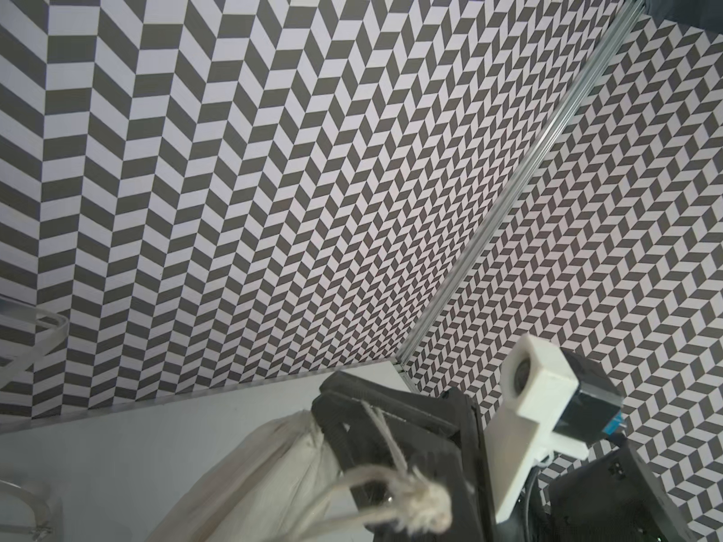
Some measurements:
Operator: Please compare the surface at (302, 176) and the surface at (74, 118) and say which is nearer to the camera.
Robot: The surface at (74, 118).
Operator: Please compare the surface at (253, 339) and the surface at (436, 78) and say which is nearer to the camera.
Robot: The surface at (436, 78).
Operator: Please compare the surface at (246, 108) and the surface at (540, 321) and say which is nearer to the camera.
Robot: The surface at (246, 108).
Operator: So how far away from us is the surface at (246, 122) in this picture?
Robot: 38.0 cm.
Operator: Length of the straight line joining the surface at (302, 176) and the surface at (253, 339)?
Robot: 30.5 cm.
